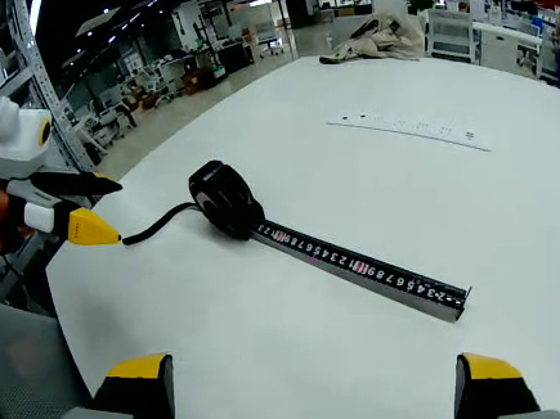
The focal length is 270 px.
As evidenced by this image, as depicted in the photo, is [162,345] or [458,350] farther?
[162,345]

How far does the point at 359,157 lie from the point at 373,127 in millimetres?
98

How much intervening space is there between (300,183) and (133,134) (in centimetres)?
432.0

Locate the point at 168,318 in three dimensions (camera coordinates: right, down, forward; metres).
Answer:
(-0.130, 0.119, 0.274)

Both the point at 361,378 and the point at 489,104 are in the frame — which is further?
the point at 489,104

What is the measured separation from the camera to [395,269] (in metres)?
0.23

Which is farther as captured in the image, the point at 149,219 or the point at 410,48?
the point at 410,48

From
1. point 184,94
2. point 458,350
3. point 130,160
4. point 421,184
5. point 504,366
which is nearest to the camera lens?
point 504,366

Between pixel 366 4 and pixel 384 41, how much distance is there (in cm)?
535.8

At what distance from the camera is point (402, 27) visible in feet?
2.77

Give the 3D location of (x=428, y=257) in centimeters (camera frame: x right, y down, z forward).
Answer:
(14.5, 4.6, 23.7)

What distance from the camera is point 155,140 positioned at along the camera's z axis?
313.0 centimetres

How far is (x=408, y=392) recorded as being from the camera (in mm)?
156

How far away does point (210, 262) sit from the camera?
1.038ft

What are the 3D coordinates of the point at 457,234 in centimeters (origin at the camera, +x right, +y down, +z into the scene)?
(18.7, 2.4, 24.4)

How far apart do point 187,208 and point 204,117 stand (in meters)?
0.42

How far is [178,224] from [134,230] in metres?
0.10

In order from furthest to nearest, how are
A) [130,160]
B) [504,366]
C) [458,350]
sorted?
1. [130,160]
2. [458,350]
3. [504,366]

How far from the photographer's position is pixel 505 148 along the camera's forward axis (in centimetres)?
32.1

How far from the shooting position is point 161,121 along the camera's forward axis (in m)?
3.68

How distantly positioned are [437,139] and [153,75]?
5.57 metres

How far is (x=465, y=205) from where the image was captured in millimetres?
268

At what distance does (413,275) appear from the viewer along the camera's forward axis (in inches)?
8.41
